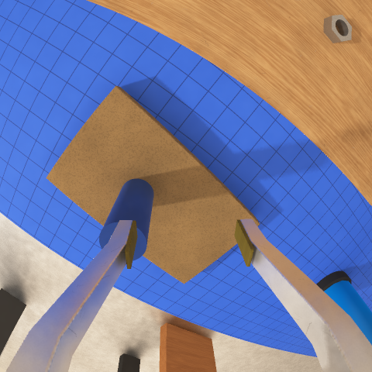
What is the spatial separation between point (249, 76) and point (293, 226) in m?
0.197

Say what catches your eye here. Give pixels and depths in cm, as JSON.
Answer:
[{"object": "box", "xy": [172, 175], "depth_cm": 22.8}, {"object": "cylinder", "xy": [131, 208], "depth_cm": 16.7}, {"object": "nut", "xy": [342, 27], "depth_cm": 18.8}]

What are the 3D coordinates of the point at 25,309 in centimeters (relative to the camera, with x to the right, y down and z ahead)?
(-122.2, 96.7, 130.5)

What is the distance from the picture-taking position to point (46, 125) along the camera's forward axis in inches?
8.55

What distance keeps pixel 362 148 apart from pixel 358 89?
0.267ft

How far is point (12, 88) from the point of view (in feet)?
0.643

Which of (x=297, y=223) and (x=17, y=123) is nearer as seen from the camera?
(x=17, y=123)

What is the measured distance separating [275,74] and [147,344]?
6.167 feet

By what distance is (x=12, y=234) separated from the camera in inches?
41.50

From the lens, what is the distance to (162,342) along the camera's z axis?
1.245 meters

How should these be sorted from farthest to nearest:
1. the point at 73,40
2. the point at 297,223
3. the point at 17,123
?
the point at 297,223 → the point at 17,123 → the point at 73,40

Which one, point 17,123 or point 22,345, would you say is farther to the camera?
point 17,123

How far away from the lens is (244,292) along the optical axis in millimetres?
327

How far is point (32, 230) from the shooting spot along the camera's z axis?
0.264 meters

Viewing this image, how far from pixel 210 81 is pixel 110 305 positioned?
146.4 centimetres

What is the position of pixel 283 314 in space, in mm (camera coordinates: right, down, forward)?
(186, 239, 363)

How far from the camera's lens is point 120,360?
1473mm

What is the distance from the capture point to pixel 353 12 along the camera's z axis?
0.605 ft
